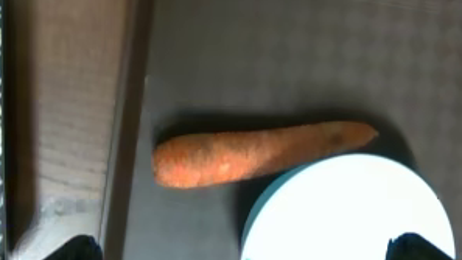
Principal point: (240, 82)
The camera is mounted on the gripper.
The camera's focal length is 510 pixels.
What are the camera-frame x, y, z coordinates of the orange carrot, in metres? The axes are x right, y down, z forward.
(-0.021, 0.040, 0.261)
